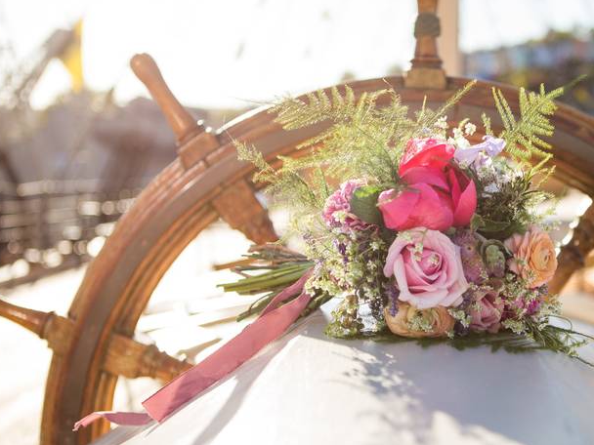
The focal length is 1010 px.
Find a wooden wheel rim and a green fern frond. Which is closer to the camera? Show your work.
Wooden wheel rim: at (578, 166), depth ≈ 103.5 cm
Green fern frond: at (529, 127), depth ≈ 88.8 cm
Compare the depths: 88.8 < 103.5
Closer to the camera: green fern frond
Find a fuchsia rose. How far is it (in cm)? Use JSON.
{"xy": [429, 189], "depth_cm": 82.9}
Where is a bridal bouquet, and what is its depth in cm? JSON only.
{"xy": [417, 221], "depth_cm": 83.2}
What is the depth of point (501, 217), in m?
0.88
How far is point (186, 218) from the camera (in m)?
1.04
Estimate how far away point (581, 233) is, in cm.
104.9
